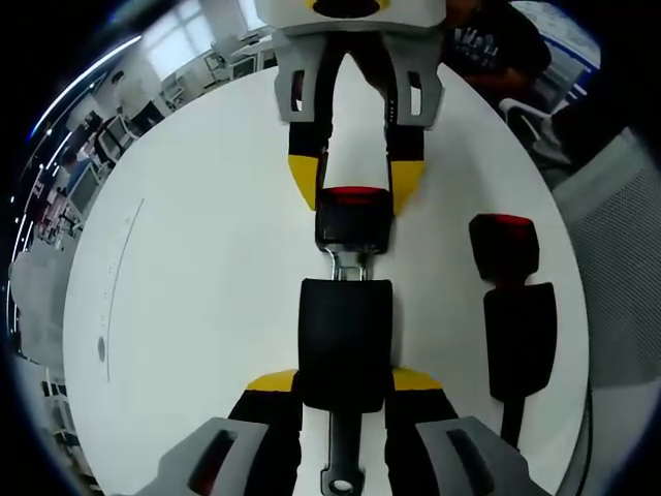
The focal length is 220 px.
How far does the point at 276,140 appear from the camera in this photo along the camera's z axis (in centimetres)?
22.2

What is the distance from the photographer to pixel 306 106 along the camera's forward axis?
0.105m

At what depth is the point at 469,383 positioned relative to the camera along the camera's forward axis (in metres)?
0.114

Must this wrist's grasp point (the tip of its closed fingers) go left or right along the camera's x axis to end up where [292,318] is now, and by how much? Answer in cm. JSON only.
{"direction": "left", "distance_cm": 3.7}

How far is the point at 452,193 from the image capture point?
0.166m

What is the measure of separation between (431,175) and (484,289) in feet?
0.361

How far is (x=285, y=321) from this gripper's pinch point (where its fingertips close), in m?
0.056

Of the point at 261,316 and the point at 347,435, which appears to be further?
the point at 261,316

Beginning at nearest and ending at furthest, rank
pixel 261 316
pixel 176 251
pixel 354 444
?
1. pixel 354 444
2. pixel 261 316
3. pixel 176 251

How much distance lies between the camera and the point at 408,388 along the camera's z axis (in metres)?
0.077

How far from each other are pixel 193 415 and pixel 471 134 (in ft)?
1.347

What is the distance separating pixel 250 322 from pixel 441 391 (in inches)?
5.26

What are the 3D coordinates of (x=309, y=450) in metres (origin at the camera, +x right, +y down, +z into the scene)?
(-0.022, 0.130, 0.111)

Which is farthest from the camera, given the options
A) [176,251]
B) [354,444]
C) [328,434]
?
[176,251]

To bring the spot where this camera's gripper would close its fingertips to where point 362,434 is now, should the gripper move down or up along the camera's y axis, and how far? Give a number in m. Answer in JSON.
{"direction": "down", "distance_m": 0.055}

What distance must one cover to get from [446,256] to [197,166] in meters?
0.317

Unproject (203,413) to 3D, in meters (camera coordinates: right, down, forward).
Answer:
(-0.116, 0.127, 0.125)

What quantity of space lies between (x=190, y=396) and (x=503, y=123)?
1.609 feet

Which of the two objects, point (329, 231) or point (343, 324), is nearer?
point (343, 324)

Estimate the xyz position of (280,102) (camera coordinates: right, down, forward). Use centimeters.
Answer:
(-3.7, -9.9, 10.4)

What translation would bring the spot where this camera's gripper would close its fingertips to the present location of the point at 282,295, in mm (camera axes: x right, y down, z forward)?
(-46, -36, 38)

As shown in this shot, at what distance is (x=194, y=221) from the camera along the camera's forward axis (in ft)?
0.637

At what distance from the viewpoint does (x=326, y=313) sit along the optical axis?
10.7 cm

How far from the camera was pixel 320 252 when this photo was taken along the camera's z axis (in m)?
0.162

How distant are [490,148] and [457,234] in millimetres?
140

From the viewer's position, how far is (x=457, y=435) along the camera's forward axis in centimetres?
4.4

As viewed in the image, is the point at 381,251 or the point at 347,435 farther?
the point at 381,251
